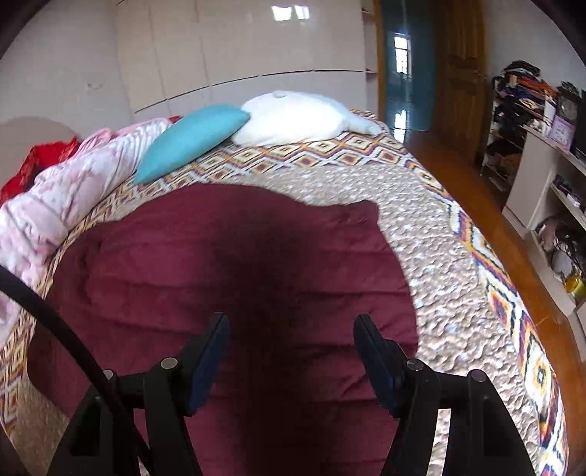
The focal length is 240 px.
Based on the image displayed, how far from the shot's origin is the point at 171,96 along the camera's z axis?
1.582m

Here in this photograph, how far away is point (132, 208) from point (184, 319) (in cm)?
53.4

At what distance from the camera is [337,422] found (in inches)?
5.06

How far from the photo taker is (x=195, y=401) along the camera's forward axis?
58 millimetres

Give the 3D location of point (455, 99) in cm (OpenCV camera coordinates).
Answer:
(177.0, -155.9, 176.9)

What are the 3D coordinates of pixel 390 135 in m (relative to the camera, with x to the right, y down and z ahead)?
(0.368, -0.394, 0.777)

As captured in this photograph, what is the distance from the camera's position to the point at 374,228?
0.869 feet

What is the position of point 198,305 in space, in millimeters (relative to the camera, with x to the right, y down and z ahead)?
(-91, 64, 205)

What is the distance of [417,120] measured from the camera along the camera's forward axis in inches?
99.27

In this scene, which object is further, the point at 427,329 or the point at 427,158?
the point at 427,158

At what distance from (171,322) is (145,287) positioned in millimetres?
60

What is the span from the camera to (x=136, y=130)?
2.730ft

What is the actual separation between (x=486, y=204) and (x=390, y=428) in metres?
1.919

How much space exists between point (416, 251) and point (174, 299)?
1.109 ft

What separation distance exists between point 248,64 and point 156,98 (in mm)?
877

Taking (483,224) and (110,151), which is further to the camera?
(483,224)

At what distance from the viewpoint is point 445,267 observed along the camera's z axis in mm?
297

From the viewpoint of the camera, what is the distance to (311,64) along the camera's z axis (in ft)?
4.894

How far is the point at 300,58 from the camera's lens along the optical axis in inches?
57.13

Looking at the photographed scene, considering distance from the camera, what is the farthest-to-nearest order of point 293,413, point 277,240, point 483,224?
point 483,224 → point 277,240 → point 293,413

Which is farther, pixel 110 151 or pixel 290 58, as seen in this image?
pixel 290 58

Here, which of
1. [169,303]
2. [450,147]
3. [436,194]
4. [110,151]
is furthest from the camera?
[450,147]

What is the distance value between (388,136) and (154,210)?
80.1 centimetres
